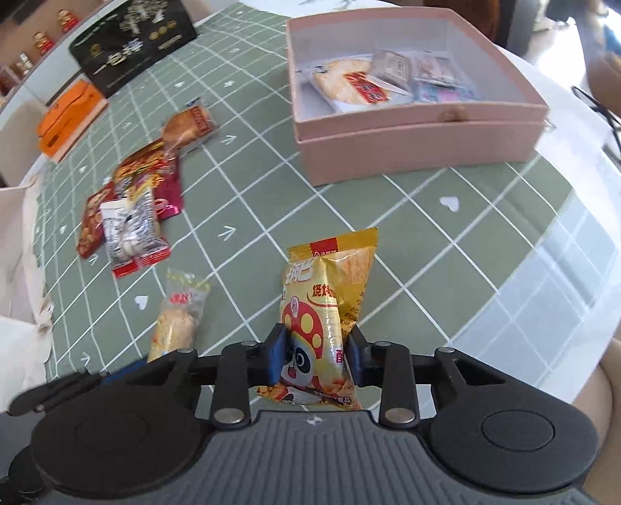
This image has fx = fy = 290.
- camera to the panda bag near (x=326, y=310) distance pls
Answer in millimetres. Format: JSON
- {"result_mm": 116}
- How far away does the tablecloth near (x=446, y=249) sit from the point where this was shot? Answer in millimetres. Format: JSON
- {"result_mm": 189}
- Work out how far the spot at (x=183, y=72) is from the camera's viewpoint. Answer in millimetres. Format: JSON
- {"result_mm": 350}
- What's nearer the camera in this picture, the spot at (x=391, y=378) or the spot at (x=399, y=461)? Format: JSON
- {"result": "spot at (x=399, y=461)"}
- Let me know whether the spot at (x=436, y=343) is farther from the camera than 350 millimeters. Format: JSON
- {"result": false}
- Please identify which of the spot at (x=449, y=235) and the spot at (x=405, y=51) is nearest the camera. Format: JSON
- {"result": "spot at (x=449, y=235)"}
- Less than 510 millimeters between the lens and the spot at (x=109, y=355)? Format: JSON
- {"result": true}
